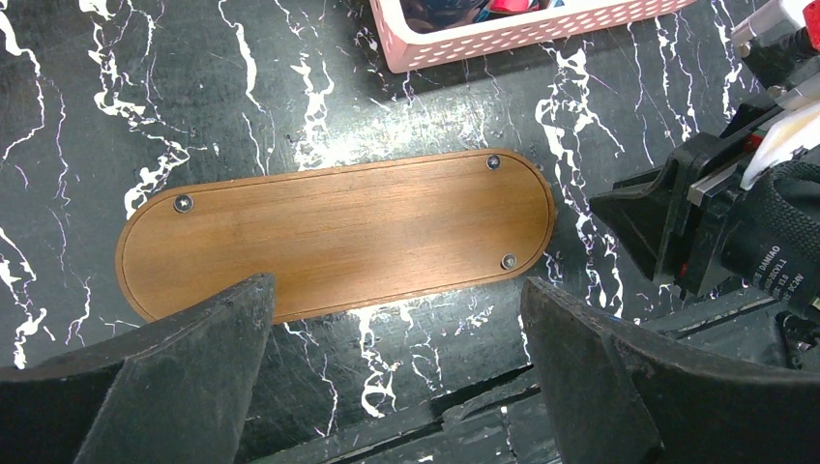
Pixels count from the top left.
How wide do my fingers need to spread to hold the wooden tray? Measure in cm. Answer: Looks like 9.9 centimeters.
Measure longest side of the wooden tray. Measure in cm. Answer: Approximately 31.3 centimeters.
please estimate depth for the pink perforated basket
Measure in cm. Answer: The depth is 26.0 centimeters.
